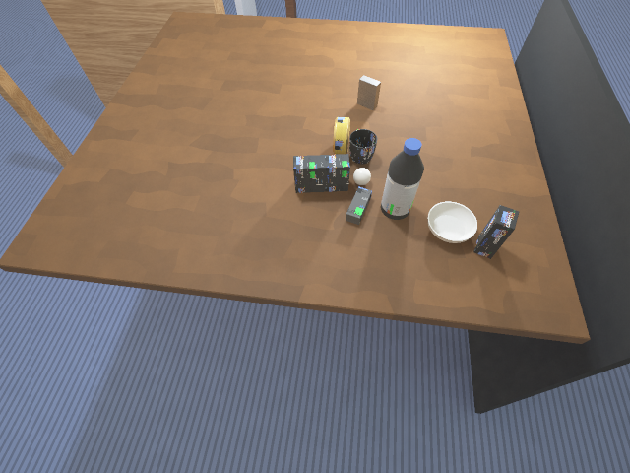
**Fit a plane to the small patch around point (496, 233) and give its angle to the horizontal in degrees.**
90°.

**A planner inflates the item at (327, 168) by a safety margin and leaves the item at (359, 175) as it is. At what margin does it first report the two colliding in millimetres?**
13 millimeters.

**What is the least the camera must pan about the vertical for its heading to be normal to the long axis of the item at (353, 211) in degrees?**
67°.

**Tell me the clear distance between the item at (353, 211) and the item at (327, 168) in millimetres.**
23 millimeters.

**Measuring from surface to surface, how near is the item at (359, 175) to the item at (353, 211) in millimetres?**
15 millimeters.

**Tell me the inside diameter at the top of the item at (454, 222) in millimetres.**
94 millimeters.

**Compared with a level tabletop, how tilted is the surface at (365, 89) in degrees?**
90°.

